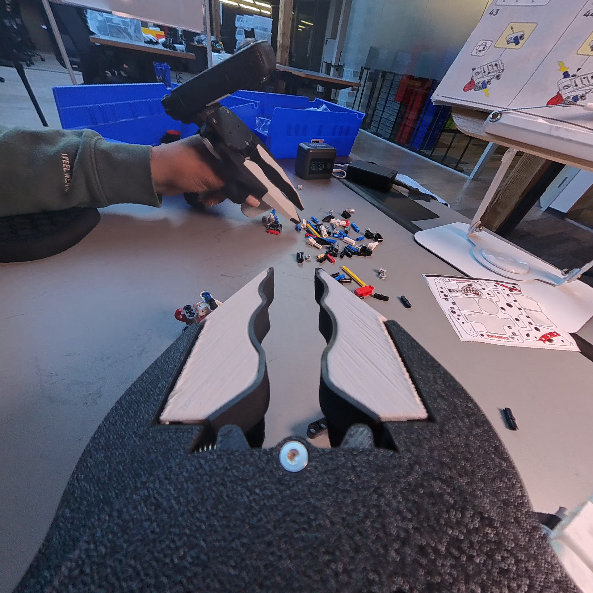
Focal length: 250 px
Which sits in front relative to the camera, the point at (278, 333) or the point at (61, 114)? point at (278, 333)
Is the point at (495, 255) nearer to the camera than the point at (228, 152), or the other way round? point at (228, 152)
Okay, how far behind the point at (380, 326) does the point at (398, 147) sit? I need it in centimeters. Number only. 423.5
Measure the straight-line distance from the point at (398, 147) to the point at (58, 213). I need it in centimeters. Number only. 517.5
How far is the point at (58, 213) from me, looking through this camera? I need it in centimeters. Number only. 28.3
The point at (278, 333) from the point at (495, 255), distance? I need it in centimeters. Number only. 35.7
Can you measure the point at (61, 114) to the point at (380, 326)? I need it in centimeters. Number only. 55.6
